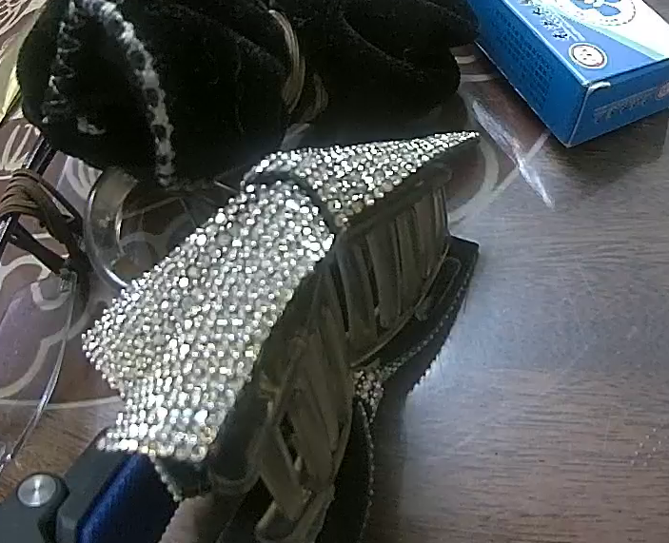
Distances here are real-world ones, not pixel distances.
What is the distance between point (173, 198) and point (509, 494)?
0.111m

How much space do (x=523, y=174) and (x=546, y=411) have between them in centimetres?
6.0

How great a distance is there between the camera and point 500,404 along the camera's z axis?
113mm

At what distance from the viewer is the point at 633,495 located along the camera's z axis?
0.322 ft

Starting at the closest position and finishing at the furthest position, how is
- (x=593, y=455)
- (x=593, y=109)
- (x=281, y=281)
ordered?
(x=281, y=281), (x=593, y=455), (x=593, y=109)

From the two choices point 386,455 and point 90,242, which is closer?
point 386,455

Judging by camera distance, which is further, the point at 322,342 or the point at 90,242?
the point at 90,242

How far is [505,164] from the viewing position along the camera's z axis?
141 mm

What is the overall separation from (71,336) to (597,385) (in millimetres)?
125

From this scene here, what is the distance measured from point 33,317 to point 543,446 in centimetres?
13.1

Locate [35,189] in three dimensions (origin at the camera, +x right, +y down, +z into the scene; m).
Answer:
(-0.073, -0.017, 0.128)

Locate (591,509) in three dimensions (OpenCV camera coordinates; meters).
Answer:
(0.047, 0.048, 0.099)

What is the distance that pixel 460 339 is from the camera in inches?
4.81

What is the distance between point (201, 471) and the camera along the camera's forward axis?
2.92 inches

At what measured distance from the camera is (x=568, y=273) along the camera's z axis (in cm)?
12.4

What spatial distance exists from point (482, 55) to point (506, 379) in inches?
3.88

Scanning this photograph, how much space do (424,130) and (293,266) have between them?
8.3 cm

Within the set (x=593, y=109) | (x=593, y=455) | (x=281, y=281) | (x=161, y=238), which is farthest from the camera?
(x=161, y=238)

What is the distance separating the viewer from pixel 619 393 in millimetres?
108

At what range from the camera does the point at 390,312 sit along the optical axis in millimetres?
108

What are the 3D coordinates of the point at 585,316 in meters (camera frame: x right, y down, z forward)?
(0.053, 0.011, 0.118)

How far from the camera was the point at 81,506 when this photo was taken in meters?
0.072

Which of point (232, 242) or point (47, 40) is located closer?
point (232, 242)
